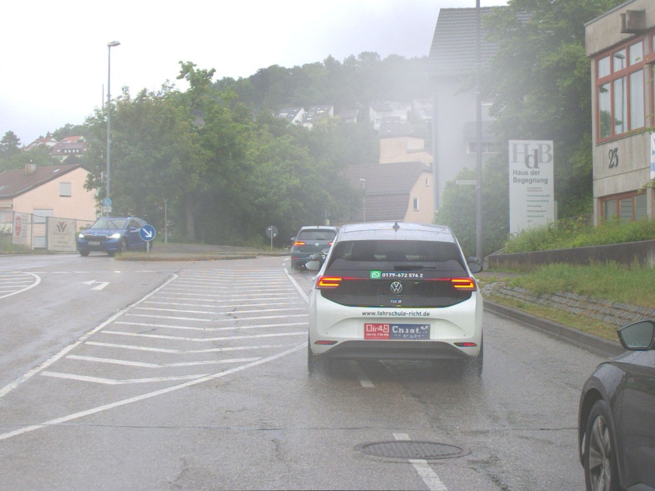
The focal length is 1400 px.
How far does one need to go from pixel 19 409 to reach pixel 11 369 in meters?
3.37

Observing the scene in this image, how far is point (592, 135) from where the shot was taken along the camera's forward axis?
1712 inches

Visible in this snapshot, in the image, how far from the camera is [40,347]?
665 inches

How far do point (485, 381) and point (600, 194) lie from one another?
3071 cm

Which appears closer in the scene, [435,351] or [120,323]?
[435,351]

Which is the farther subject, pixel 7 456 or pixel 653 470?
pixel 7 456

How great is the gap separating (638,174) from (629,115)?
1979 mm

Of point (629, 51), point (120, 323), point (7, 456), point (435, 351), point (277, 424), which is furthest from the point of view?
point (629, 51)

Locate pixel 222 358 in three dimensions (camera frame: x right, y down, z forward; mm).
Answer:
(-1191, 1265, 15848)

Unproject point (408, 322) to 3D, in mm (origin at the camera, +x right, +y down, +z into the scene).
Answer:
(760, 718, 13193)

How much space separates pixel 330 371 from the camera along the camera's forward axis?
13.3m

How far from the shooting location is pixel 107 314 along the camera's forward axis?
22691mm

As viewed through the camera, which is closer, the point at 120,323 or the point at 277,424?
the point at 277,424

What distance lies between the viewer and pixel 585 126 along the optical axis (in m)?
43.6

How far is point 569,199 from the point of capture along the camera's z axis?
50556mm

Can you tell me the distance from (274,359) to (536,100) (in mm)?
28092

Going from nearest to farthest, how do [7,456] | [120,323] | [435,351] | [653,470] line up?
1. [653,470]
2. [7,456]
3. [435,351]
4. [120,323]

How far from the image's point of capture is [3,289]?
30.1 m

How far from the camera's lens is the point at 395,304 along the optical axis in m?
13.2

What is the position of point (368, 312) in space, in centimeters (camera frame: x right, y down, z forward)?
(39, 62, 1320)

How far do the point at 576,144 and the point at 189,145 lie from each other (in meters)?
29.2

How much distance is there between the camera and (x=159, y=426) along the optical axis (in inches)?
416

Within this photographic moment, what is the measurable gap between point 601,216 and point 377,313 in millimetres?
27578
